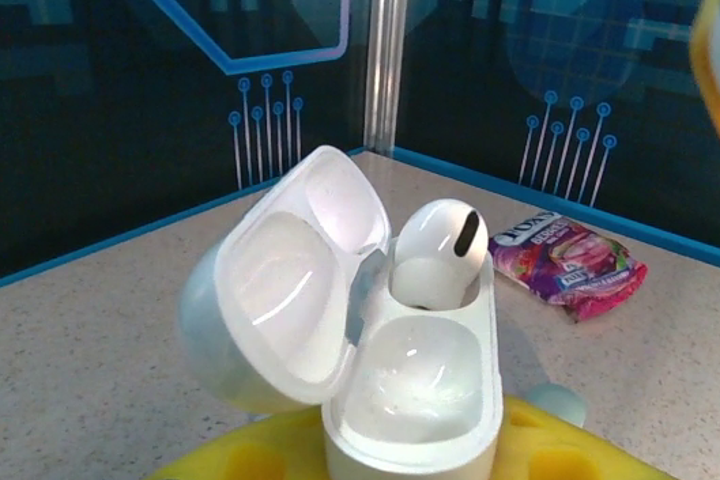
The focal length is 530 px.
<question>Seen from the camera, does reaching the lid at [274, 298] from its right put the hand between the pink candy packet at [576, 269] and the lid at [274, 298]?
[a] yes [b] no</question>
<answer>[a]</answer>
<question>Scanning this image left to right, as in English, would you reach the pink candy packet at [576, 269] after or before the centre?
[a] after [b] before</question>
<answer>[a]</answer>
